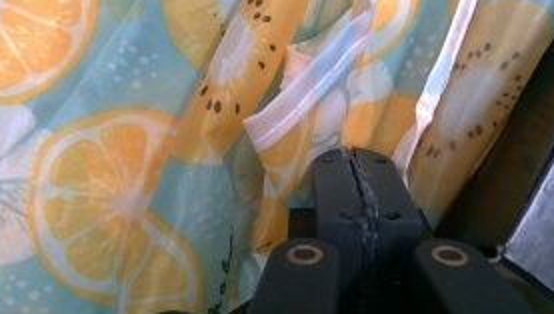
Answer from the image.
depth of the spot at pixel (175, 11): 11.6 cm.
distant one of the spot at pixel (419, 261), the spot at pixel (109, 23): The spot at pixel (109, 23).
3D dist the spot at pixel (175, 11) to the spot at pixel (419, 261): 8.8 cm.
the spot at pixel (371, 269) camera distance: 7.9 cm.
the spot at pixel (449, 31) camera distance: 9.3 cm.
